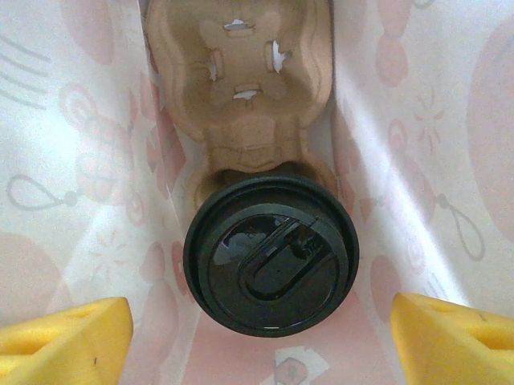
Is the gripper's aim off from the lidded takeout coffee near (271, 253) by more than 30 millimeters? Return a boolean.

False

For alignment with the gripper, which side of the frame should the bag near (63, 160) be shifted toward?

right

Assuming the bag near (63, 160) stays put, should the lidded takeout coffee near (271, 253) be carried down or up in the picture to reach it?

up

